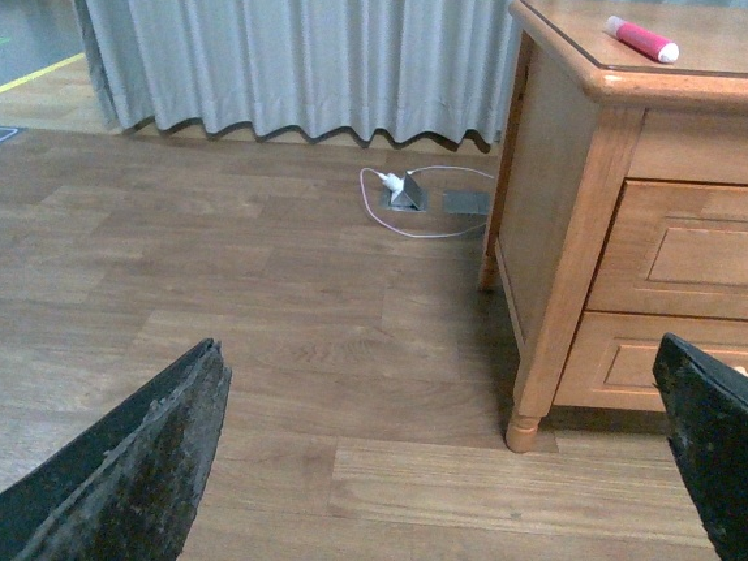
The straight-line distance between the gripper tips and the pink marker is 433 millimetres.
In the gripper's forward direction, the gap from the tips to the wooden nightstand measures 346 millimetres.
The arm's lateral step to align the jaws with the wooden nightstand is 231 millimetres to the right.
